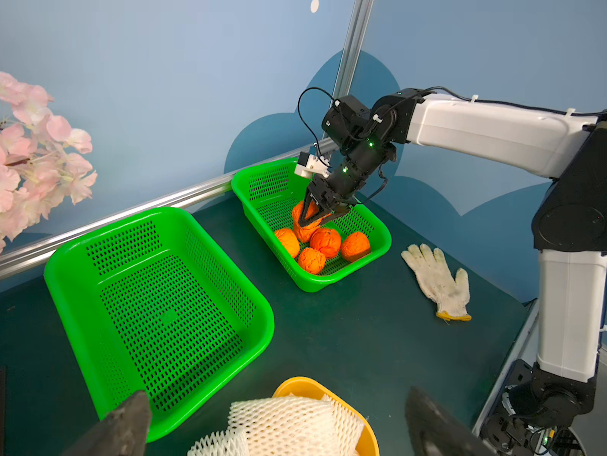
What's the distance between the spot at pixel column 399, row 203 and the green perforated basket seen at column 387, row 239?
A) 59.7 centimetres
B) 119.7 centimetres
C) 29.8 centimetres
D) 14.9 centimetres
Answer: C
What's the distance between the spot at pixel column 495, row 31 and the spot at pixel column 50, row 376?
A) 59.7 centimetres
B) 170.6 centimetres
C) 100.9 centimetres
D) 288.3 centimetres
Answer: C
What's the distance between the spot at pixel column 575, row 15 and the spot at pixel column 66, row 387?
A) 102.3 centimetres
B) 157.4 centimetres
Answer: A
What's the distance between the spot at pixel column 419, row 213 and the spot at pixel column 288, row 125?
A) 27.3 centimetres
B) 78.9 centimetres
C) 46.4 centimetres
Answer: C
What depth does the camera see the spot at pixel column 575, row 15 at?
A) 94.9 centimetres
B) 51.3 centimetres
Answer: B
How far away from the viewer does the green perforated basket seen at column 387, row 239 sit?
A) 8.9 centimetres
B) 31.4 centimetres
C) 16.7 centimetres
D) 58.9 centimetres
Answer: D
